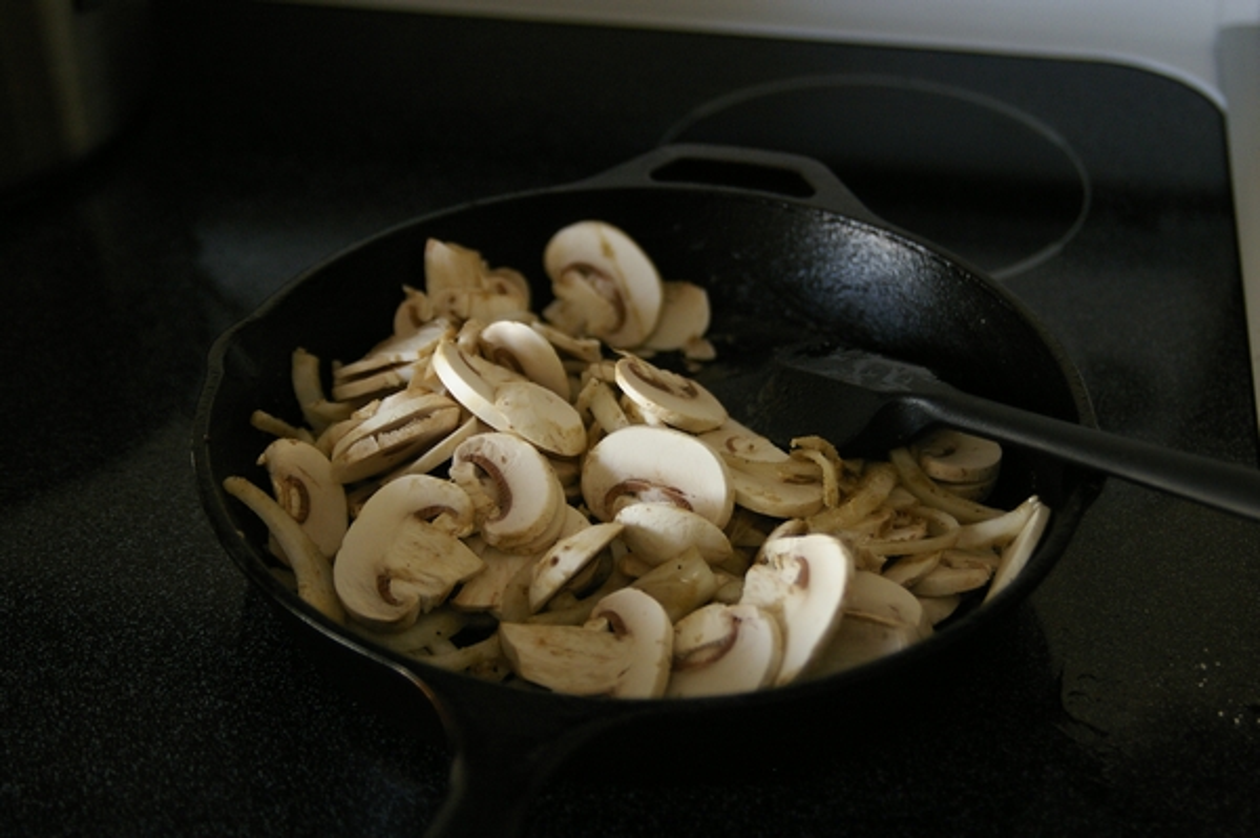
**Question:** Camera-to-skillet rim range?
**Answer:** 21.2 in.

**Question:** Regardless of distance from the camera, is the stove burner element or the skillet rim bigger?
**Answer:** The skillet rim.

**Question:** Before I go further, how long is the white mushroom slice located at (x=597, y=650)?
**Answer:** 2.0 in.

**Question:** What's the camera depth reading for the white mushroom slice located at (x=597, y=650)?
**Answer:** 23.3 in.

